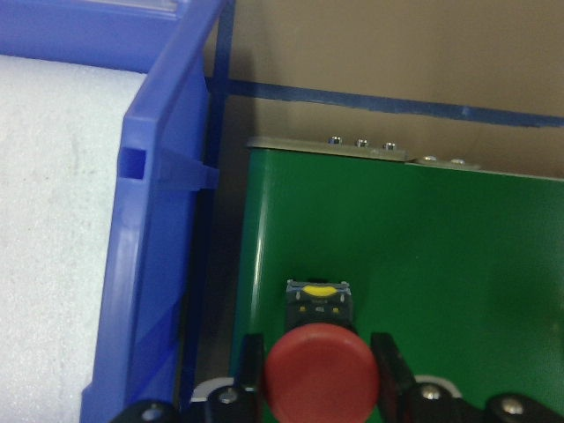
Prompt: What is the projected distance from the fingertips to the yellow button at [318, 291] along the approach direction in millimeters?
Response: 25 mm.

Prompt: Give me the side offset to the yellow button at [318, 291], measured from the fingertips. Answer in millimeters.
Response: Right: 3 mm.

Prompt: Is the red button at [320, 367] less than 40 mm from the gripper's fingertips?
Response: Yes.

